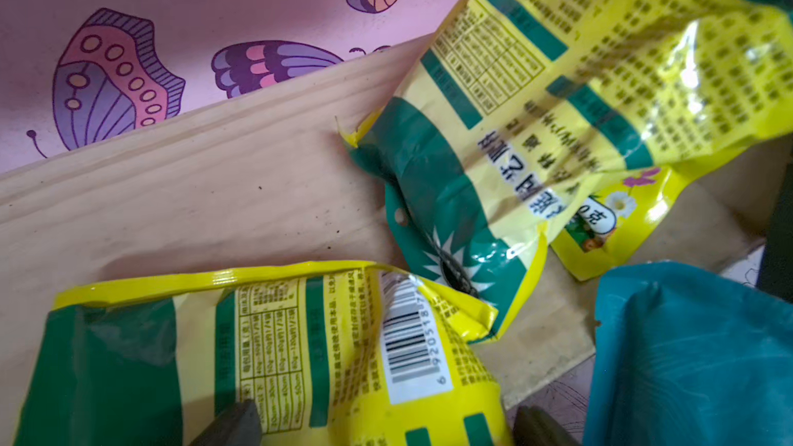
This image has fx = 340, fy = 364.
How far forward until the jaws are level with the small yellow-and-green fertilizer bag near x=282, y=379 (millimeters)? 7 mm
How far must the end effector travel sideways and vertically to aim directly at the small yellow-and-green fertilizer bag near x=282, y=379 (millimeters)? Left by 29 mm and up by 8 mm
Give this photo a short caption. Colorful packets on a wooden surface
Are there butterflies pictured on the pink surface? Yes, the pink surface has butterflies on it.
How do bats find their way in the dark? Many bats use echolocation, making sounds and listening for the echoes.
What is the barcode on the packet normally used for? Scanning to identify the product
